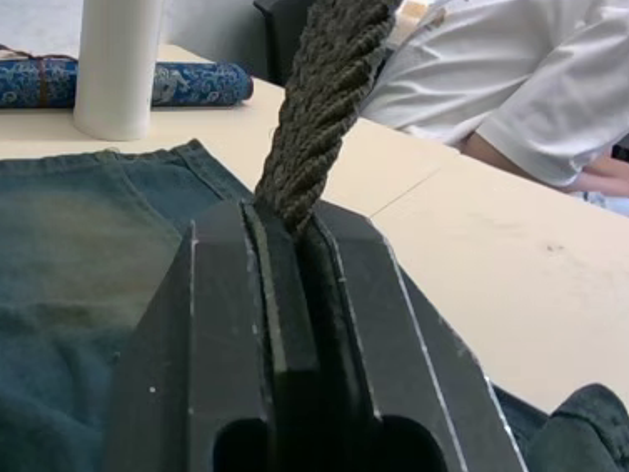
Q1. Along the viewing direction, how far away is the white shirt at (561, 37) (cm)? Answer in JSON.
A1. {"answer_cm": 91.5}

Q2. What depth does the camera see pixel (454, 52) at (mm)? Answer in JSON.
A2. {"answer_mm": 939}

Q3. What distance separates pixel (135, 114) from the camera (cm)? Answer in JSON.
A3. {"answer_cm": 52.2}

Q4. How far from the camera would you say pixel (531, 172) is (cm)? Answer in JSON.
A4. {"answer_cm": 90.0}

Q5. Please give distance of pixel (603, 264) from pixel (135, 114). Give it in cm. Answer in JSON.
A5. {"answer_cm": 38.8}

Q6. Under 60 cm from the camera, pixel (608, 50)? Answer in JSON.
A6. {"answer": false}

